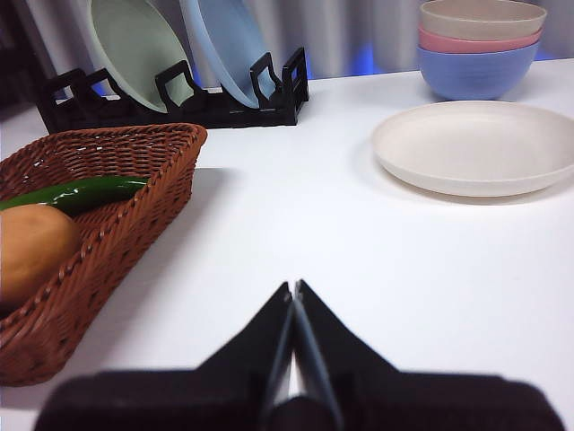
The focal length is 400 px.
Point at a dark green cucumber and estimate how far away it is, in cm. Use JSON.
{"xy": [76, 192], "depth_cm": 37.9}
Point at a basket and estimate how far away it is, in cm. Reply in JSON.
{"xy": [170, 184], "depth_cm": 34.4}
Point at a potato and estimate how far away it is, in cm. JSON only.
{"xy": [31, 252], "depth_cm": 26.3}
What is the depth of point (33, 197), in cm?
36.1
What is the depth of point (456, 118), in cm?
48.4
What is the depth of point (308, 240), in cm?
34.2
